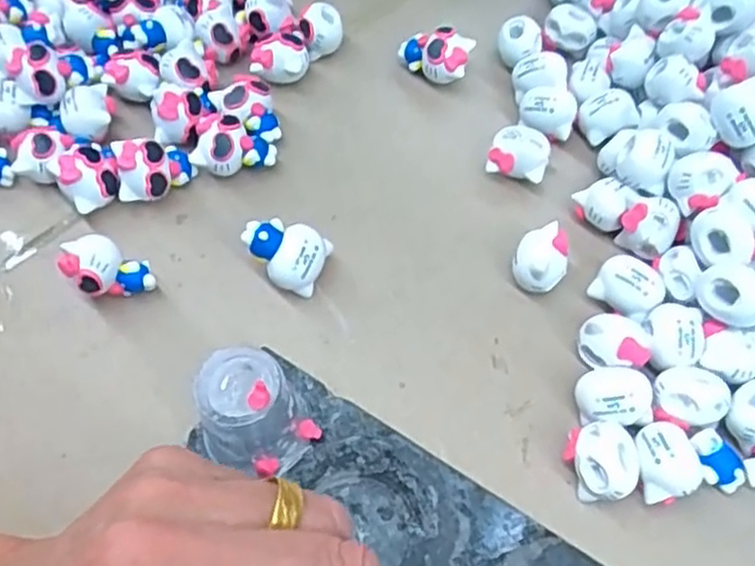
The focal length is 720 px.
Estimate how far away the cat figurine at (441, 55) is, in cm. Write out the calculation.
Endpoints: (398, 48), (474, 48)
True size ≈ 3.7 cm
Size in the image = 474 − 398 = 76 px
Depth = focal length × true size ÷ size in the image = 720 × 3.7 ÷ 76 = 35.1 cm
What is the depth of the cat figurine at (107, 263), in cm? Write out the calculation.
Endpoints: (62, 243), (145, 292)
True size ≈ 3.7 cm
Size in the image = √((145 − 62)² + (292 − 243)²) = 96 px
Depth = focal length × true size ÷ size in the image = 720 × 3.7 ÷ 96 = 27.8 cm
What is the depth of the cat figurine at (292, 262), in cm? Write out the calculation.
Endpoints: (241, 232), (322, 269)
True size ≈ 3.5 cm
Size in the image = √((322 − 241)² + (269 − 232)²) = 89 px
Depth = focal length × true size ÷ size in the image = 720 × 3.5 ÷ 89 = 28.3 cm
